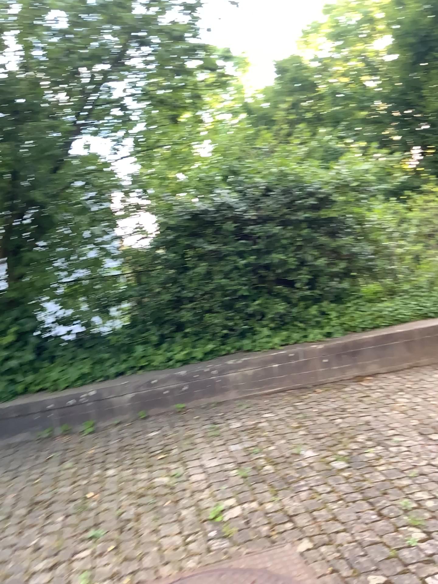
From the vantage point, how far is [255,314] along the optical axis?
484 cm

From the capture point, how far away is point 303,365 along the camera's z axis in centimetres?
468

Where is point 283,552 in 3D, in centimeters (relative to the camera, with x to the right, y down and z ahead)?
(28, 117, 213)

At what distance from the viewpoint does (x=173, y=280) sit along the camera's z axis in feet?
15.4

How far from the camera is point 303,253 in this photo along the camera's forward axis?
4852 mm

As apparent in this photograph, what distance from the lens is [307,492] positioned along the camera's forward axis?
2.59 m

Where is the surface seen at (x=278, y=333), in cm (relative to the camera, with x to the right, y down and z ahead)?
(61, 48, 493)

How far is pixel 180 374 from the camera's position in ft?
14.6

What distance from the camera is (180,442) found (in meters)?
3.58

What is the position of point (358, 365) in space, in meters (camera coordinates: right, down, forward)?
(1.35, 0.76, 4.66)

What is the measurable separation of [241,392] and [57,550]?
2.32m

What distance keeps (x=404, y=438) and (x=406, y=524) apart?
99cm

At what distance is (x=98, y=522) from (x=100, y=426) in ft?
5.08

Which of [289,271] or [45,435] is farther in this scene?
[289,271]

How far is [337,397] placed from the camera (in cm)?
414

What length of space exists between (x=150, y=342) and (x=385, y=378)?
223 cm

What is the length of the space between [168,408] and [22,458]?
4.14ft

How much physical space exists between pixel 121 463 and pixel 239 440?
0.84 metres

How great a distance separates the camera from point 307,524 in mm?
2301
